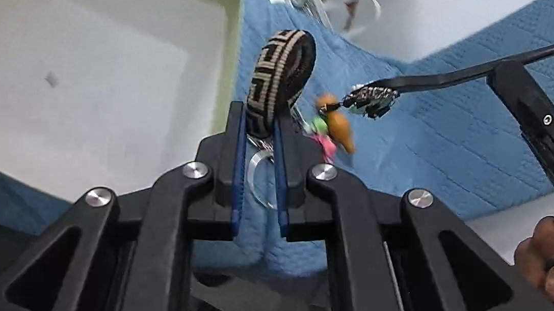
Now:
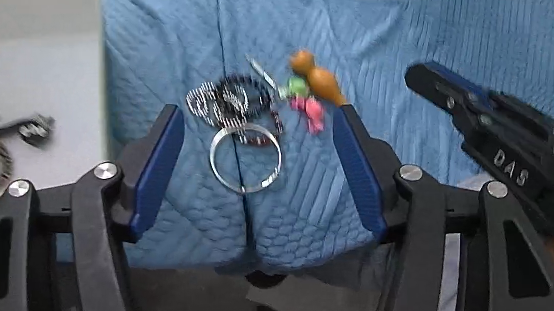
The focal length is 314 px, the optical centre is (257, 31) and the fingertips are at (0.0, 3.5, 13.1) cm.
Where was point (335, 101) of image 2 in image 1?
[345, 145]
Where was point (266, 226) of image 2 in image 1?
[280, 239]
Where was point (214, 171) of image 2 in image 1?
[250, 187]
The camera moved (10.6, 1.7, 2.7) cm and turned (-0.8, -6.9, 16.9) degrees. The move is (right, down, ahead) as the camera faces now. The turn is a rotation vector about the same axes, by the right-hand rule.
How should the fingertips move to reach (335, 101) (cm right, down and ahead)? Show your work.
Match in image 1: (345, 145)
Lens distortion: too large to triangulate
Depth by eye ≈ 32.9 cm
Right of the camera ≈ 8.5 cm
Down from the camera ≈ 7.5 cm
Offset = (right, down, depth) - fingertips = (8.5, 7.5, 32.9) - (0.0, 3.5, 13.1) = (8.5, 4.0, 19.8) cm
Between the fingers? no
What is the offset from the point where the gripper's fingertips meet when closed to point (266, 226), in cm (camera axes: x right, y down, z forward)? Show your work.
Match in image 1: (280, 239)
Lens distortion: too large to triangulate
Depth by eye ≈ 23.4 cm
Right of the camera ≈ 0.8 cm
Down from the camera ≈ 16.9 cm
Offset = (right, down, depth) - fingertips = (0.8, 16.9, 23.4) - (0.0, 3.5, 13.1) = (0.8, 13.4, 10.3) cm
Between the fingers? no
